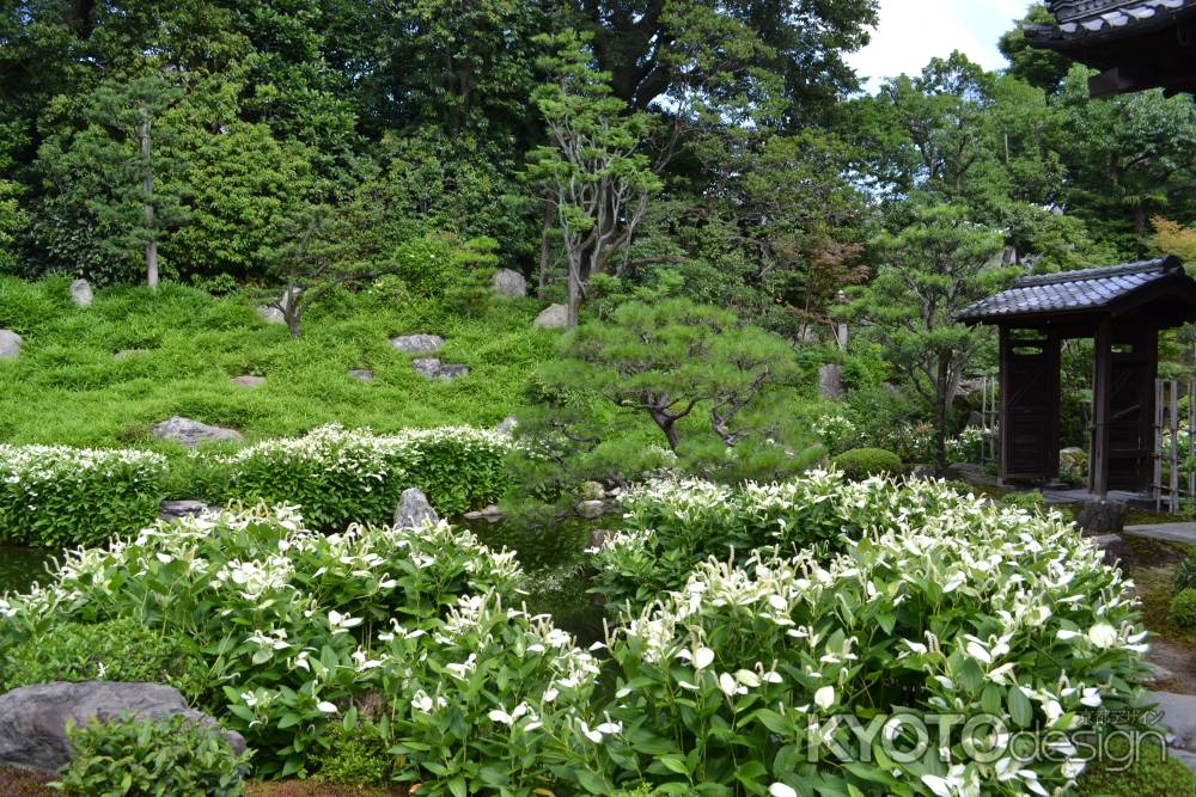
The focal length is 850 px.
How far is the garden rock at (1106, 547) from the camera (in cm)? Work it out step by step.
Edge pixels: (1088, 540), (1123, 540)
Physical size ≈ 26.8 cm
Apparent size = 1123 - 1088 = 35 px
Depth = focal length × physical size / apparent size = 850 × 26.8 / 35 = 650.9 cm
